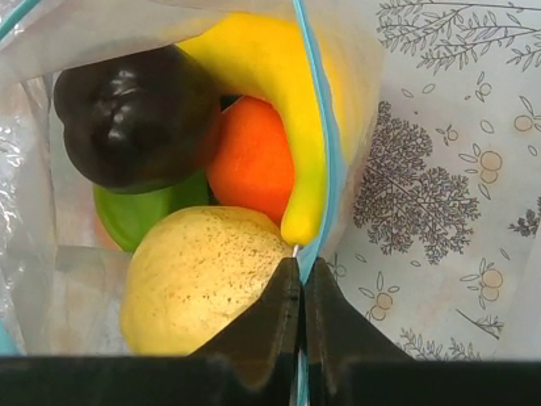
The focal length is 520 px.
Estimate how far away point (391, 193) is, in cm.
29.0
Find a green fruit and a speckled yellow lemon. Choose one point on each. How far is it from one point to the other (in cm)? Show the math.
Green fruit: pixel (129, 217), depth ≈ 22.6 cm
Speckled yellow lemon: pixel (205, 263), depth ≈ 17.7 cm
Gap in the image plane ≈ 4.6 cm
Depth gap = 22.6 − 17.7 = 4.9 cm
Total distance = √(gap in the image plane² + depth gap²) = √(4.6² + 4.9²) = 6.7 cm
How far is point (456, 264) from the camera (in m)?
0.271
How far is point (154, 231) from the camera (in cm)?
19.2
